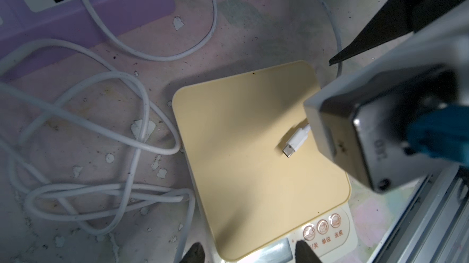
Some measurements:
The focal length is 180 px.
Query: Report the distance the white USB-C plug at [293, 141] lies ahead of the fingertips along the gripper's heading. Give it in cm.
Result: That'd be 6.5 cm.
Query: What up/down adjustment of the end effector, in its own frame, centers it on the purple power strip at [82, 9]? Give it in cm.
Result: Move 10.9 cm up.
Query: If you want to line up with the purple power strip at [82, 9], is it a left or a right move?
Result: My answer: left.
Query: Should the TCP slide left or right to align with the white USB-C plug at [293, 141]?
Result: I'm going with right.
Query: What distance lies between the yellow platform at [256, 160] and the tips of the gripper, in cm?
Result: 5.6 cm.
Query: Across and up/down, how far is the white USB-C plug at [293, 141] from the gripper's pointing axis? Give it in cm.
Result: You'd move 3.5 cm right and 2.5 cm up.
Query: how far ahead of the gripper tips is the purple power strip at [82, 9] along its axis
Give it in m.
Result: That'd be 0.081 m.
